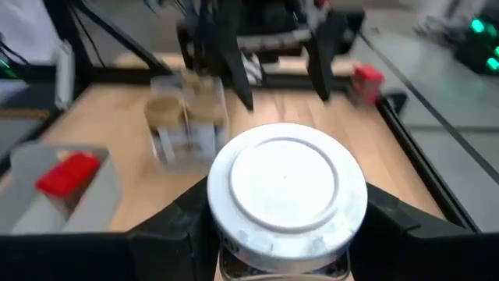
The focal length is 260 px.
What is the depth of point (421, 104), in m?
2.18
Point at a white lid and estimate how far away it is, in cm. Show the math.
Location: (288, 190)
Opposite edges: (208, 191), (366, 191)
Apparent size = 366 − 208 = 158 px
True size ≈ 4.7 cm
Depth = focal length × true size / apparent size = 260 × 4.7 / 158 = 7.7 cm
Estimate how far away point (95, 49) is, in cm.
66.2
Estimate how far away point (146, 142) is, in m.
0.50
